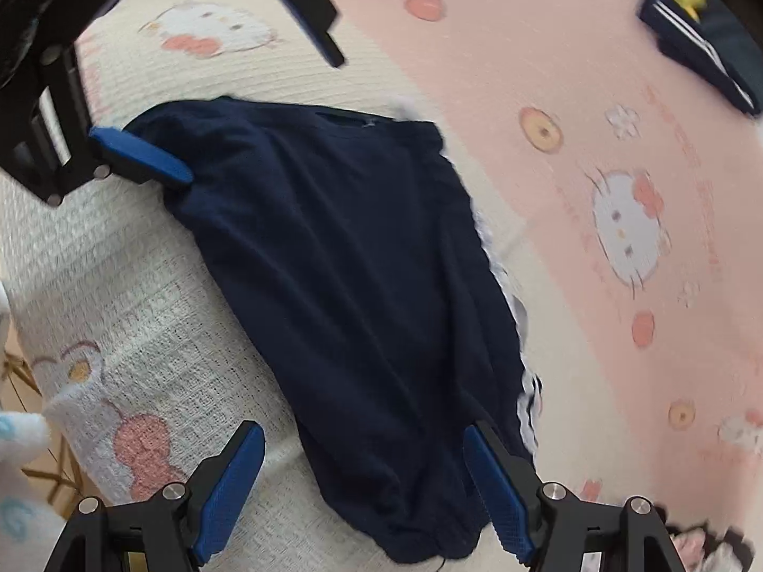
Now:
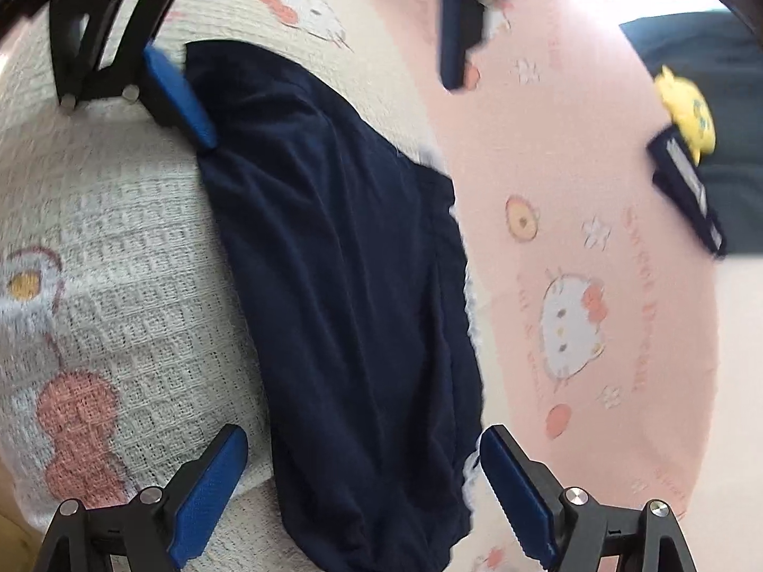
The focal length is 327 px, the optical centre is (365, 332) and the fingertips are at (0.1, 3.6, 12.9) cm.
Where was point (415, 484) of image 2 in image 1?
[454, 437]
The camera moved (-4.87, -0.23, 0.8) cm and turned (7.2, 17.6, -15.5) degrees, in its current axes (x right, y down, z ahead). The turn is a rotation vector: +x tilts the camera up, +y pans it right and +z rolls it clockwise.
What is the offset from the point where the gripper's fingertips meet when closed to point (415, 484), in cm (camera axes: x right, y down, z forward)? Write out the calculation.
Same point in image 1: (454, 437)
Lens distortion: small
Without the rotation = (454, 437) rotated by (-7.2, -17.6, 15.5) degrees = (317, 489)
Parallax in x = 317 − 415 = -98 px
Pixels from centre = 317 − 365 = -48 px
Depth = (focal length × move right − pixels from centre × move ahead) ÷ parallax = (327 × (-4.87) − (-48) × 0.8) ÷ (-98) = (-1592.49 − (-38.4)) ÷ (-98) = -1554.09 ÷ (-98) = 15.9 cm
Right of the camera ≈ 2.6 cm
Down from the camera ≈ 8.1 cm
From the fingertips = (right, down, depth) − fingertips = (2.6, 8.1, 15.9) − (0.1, 3.6, 12.9) = (2.5, 4.5, 3.0) cm
Between the fingers? no
